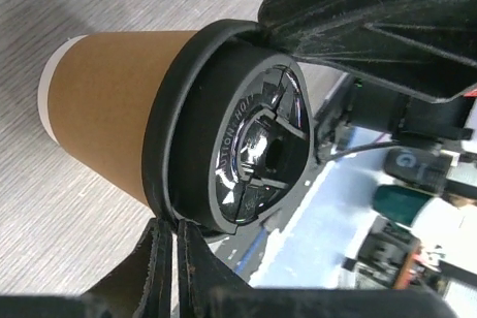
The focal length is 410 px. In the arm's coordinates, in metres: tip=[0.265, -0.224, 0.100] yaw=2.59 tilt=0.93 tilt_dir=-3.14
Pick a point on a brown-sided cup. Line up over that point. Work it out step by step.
Brown-sided cup: pixel (108, 101)
Spot straight below the gripper: (36, 161)
Gap right in the picture ≈ -0.002 m
Gap up in the picture ≈ 0.041 m
Picture right, in the arm's axes = (cos(yaw), sin(yaw)) = (cos(2.59), sin(2.59)) = (-0.852, 0.524)
Picture up, in the arm's axes = (-sin(yaw), cos(yaw)) = (-0.524, -0.852)
Move = gap right × picture right + gap up × picture up = -0.002 × (-0.852, 0.524) + 0.041 × (-0.524, -0.852) = (-0.020, -0.036) m
New position = tip + move = (0.265, -0.224) + (-0.020, -0.036) = (0.245, -0.260) m
Distance to move = √((-0.020)² + (-0.036)²) = 0.041 m
Lined up to begin with (within 0.02 m)? 0.041 ≥ 0.02, so no
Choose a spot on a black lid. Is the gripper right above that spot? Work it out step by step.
Black lid: pixel (253, 148)
Spot straight below the gripper: (36, 161)
Gap right in the picture ≈ 0.028 m
Gap up in the picture ≈ 0.025 m
Picture right, in the arm's axes = (cos(yaw), sin(yaw)) = (cos(2.59), sin(2.59)) = (-0.852, 0.524)
Picture up, in the arm's axes = (-sin(yaw), cos(yaw)) = (-0.524, -0.852)
Move = gap right × picture right + gap up × picture up = 0.028 × (-0.852, 0.524) + 0.025 × (-0.524, -0.852) = (-0.037, -0.007) m
New position = tip + move = (0.265, -0.224) + (-0.037, -0.007) = (0.228, -0.231) m
Distance to move = √((-0.037)² + (-0.007)²) = 0.038 m
Lined up (within 0.02 m)? 0.038 ≥ 0.02, so no
